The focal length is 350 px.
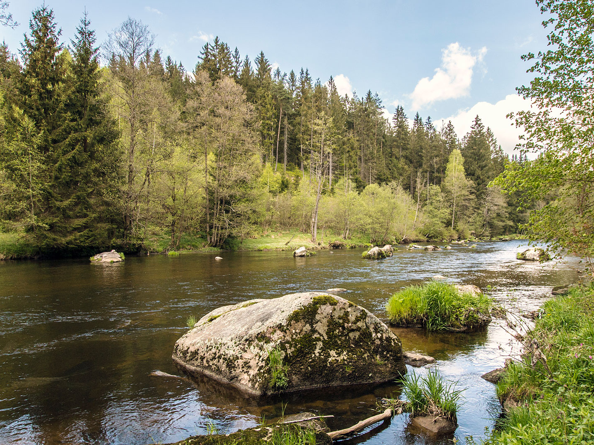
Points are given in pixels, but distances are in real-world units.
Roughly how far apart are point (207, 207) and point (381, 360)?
32855 mm

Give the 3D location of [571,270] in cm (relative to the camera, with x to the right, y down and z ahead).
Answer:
(1657, 287, 2064)

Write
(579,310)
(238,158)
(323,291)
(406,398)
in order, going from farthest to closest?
(238,158), (323,291), (579,310), (406,398)

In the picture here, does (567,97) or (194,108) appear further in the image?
(194,108)

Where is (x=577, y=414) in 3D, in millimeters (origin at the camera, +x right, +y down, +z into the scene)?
(2906, 1984, 3538)

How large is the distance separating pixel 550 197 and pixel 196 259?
926 inches

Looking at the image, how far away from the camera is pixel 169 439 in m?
4.48

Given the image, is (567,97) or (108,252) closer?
(567,97)

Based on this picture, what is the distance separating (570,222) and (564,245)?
2.39 ft

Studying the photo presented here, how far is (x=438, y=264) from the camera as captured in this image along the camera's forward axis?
79.3 feet

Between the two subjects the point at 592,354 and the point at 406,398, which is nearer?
the point at 592,354

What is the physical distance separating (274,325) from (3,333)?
289 inches

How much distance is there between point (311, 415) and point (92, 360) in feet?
16.3

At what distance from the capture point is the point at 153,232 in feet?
113

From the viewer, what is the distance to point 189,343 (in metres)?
7.13

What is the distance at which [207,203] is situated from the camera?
3696 cm

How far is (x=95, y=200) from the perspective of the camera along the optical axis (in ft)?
95.0

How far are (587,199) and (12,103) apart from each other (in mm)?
34915

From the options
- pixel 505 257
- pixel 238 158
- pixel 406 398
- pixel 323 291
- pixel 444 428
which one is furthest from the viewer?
pixel 238 158

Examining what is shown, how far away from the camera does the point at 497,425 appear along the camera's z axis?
4731mm

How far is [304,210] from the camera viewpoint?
4961cm

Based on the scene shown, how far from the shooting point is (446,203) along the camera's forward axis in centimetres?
6651

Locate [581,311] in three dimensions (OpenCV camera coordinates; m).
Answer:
(6.20, 1.94, 7.45)
